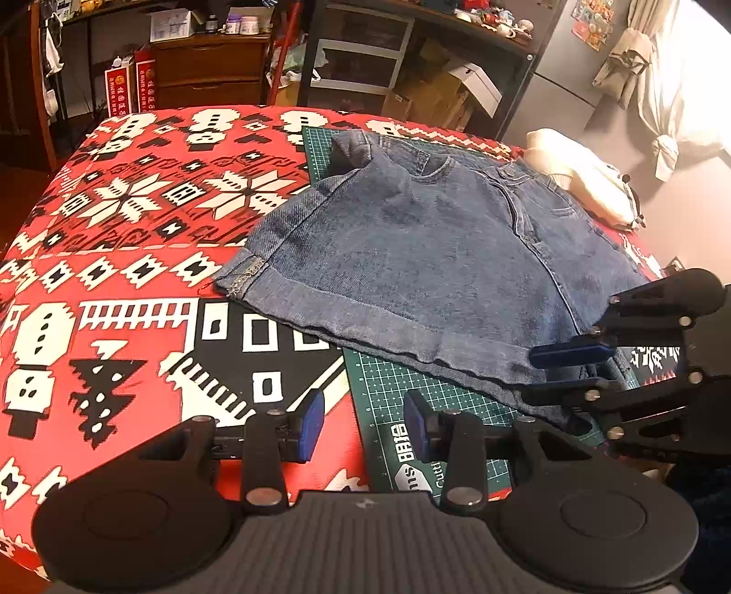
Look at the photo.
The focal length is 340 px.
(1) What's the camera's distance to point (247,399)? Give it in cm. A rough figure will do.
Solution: about 19 centimeters
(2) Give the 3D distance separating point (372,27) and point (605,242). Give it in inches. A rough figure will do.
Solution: about 59 inches
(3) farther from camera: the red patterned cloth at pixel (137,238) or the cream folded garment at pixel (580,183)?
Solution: the cream folded garment
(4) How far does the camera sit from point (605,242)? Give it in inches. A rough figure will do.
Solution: about 16 inches
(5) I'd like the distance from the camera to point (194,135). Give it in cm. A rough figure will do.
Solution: about 35 centimeters
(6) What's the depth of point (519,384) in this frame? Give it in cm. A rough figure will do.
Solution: about 22 centimeters
